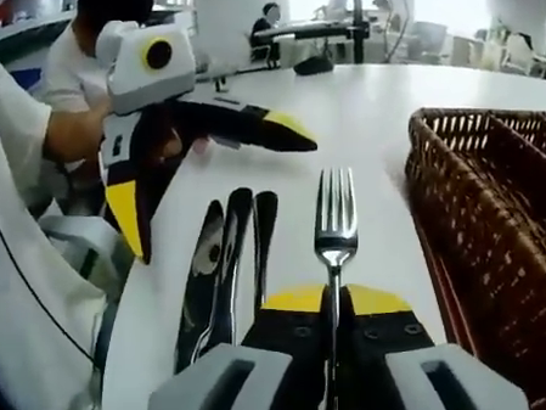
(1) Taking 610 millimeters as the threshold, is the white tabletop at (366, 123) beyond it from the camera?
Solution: no
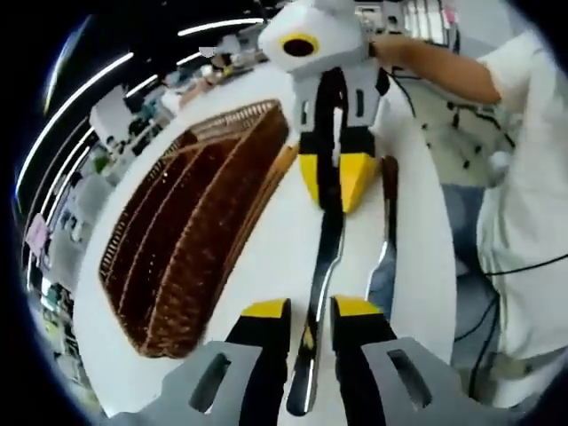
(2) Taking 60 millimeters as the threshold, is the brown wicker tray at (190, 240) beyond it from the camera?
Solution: yes
